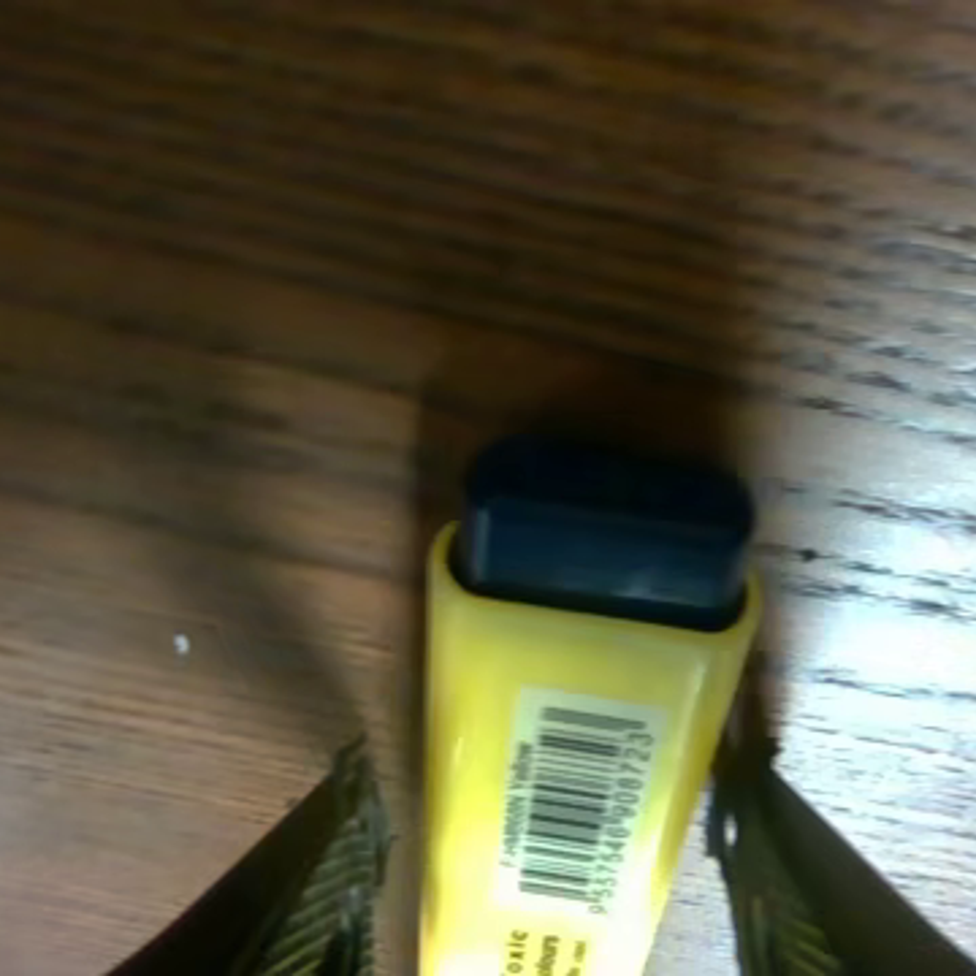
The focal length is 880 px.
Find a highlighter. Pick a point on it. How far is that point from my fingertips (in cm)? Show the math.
Where the fingertips would meet: pixel (554, 808), depth ≈ 9.5 cm
Highlighter: pixel (592, 584), depth ≈ 7.1 cm
Ahead = object depth - fingertip depth = 7.1 - 9.5 = -2.4 cm
Right of the fingertips ≈ 0.3 cm
Down from the fingertips ≈ -2.7 cm
Distance = sqrt(ahead^2 + right^2 + down^2) = sqrt((-2.4)^2 + 0.3^2 + (-2.7)^2) = 3.6 cm
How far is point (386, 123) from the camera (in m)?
0.060
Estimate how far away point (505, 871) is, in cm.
8.7
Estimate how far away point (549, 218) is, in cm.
6.3
